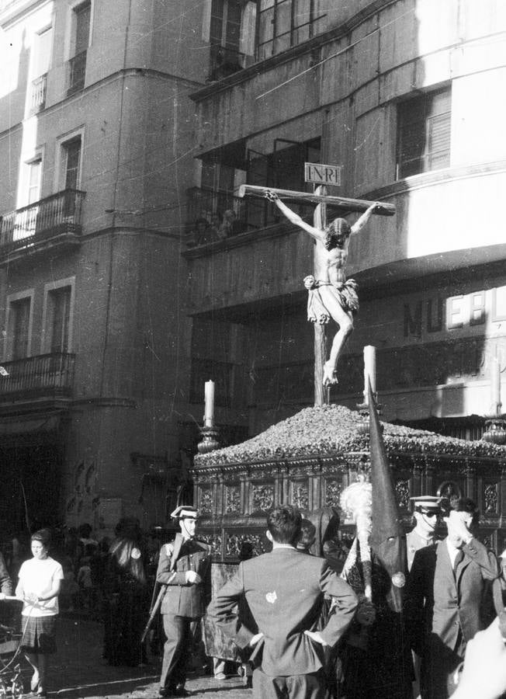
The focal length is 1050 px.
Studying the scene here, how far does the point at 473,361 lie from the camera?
16.7 metres

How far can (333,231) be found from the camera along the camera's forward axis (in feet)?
35.0

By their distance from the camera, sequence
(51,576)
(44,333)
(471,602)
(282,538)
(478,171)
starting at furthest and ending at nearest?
(44,333)
(478,171)
(51,576)
(471,602)
(282,538)

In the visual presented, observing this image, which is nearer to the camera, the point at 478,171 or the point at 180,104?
the point at 478,171

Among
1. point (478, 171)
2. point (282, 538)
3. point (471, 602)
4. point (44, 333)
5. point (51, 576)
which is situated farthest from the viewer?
point (44, 333)

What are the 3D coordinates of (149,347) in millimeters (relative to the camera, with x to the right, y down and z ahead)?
(-2272, -43, 23016)

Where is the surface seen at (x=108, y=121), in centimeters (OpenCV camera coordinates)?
(-329, -518, 2386)

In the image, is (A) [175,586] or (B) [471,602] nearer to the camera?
(B) [471,602]

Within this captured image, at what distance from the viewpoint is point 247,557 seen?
9961mm

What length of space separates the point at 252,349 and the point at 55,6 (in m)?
10.8

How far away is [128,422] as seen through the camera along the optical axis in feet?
74.2

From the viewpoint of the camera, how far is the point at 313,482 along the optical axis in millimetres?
9508

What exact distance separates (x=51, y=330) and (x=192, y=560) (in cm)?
1634

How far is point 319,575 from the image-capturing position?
5055 millimetres

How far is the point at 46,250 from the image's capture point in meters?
24.7

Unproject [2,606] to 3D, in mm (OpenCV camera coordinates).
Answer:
(-2390, 2457, 10023)

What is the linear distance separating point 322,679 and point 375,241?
41.9 feet

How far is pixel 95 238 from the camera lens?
928 inches

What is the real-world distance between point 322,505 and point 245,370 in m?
14.0

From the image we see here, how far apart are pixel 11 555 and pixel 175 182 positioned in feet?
30.1

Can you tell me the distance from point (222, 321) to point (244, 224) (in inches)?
94.0

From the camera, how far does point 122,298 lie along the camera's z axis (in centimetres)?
2281

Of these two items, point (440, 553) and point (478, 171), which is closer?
point (440, 553)
